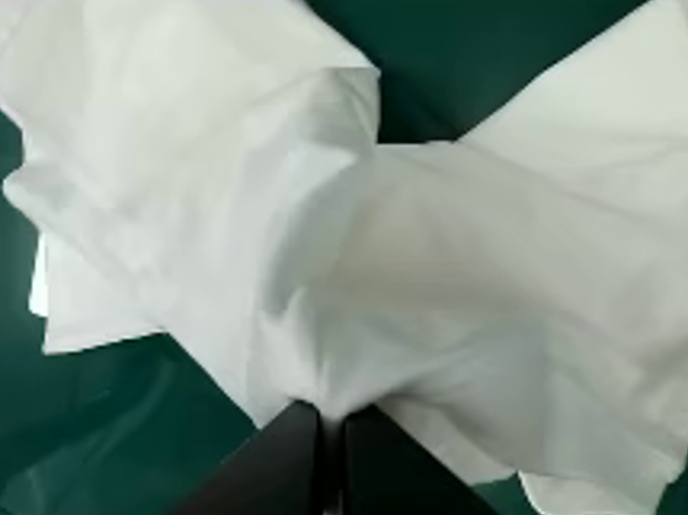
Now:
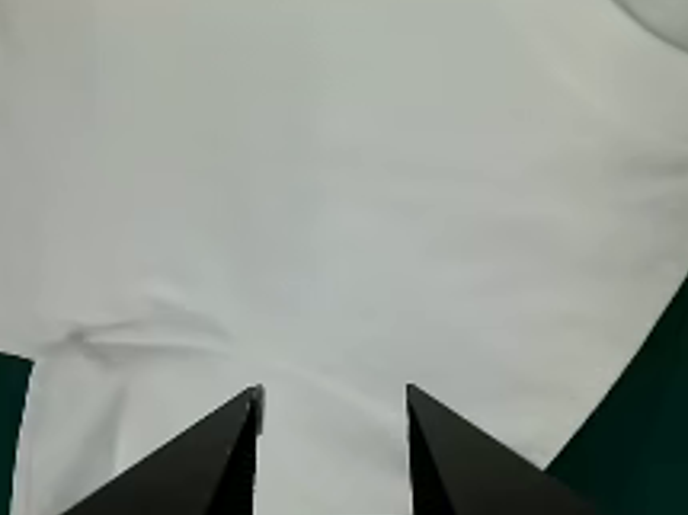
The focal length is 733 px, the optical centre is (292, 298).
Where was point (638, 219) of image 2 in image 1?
out of view
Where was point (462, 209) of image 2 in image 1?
out of view
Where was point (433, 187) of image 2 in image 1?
out of view
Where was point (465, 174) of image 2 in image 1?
out of view
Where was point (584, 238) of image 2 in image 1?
out of view
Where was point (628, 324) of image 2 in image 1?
out of view
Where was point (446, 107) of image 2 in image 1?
out of view
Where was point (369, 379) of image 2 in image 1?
out of view
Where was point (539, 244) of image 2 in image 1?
out of view
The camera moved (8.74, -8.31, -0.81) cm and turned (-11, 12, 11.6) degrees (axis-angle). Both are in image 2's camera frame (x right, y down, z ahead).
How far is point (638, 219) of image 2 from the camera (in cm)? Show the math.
In image 1: out of view, so can't triangulate
Depth ≈ 28.2 cm
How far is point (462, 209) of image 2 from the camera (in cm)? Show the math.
In image 1: out of view, so can't triangulate
Depth ≈ 30.5 cm
